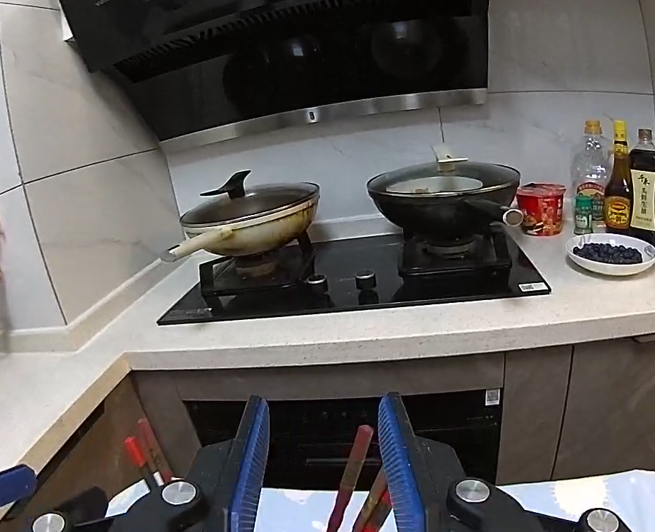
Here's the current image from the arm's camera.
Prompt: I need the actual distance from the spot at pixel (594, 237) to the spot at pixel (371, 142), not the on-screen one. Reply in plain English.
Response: About 60.6 centimetres.

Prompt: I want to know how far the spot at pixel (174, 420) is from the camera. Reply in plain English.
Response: Approximately 80.8 centimetres.

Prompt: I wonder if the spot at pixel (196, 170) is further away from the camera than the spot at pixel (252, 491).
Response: Yes

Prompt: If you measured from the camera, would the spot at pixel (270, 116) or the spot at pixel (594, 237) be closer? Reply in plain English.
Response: The spot at pixel (594, 237) is nearer the lens.

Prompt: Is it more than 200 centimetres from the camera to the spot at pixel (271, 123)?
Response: No

